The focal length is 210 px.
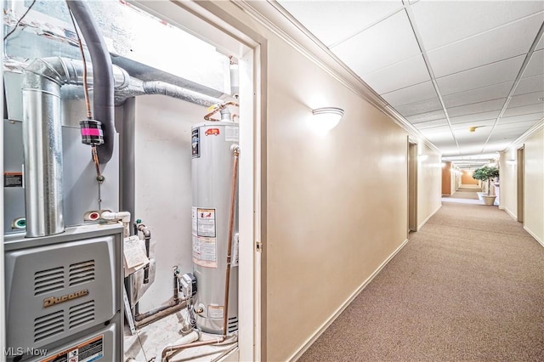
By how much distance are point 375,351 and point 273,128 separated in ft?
5.98

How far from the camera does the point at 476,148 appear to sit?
680cm

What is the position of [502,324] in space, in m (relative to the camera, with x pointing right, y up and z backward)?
(2.06, -1.28, -1.85)

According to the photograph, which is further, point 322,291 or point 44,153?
point 322,291

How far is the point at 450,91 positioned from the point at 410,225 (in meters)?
3.57

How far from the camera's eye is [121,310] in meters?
1.09

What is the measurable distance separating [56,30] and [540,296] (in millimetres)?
4884

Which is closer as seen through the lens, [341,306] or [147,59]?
[147,59]

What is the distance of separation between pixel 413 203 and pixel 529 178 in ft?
7.85

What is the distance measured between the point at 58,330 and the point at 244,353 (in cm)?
95

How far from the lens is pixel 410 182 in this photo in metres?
4.95

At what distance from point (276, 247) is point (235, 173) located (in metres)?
0.63

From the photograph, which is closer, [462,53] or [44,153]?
[44,153]

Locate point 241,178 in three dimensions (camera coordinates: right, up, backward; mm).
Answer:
(-192, 19, -1318)

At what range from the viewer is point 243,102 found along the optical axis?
129 cm

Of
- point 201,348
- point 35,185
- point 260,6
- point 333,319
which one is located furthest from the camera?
point 333,319

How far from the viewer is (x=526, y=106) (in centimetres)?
291

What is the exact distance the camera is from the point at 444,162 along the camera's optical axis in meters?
12.8

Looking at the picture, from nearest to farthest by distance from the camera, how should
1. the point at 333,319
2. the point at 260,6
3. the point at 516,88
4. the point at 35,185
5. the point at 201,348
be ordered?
the point at 35,185 < the point at 260,6 < the point at 201,348 < the point at 333,319 < the point at 516,88

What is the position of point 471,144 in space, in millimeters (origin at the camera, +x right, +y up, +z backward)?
(5764, 1069, -6000)

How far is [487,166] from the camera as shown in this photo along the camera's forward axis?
10352 mm

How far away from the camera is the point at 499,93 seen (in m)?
2.44

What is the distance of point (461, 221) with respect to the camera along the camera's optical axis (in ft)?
19.5
